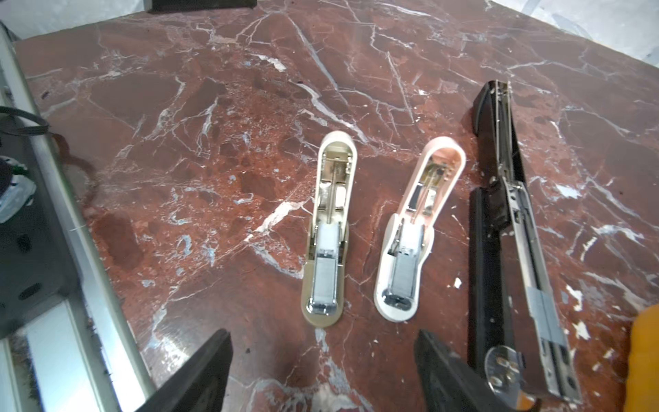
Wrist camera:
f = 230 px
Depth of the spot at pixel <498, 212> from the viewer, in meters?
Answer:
0.172 meters
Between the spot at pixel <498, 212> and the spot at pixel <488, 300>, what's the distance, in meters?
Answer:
0.061 meters
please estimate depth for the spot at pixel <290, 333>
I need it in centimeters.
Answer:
14.5 centimeters
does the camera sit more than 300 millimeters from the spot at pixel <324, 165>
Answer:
no
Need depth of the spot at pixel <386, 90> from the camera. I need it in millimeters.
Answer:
282 millimeters
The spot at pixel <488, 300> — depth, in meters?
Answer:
0.154 meters
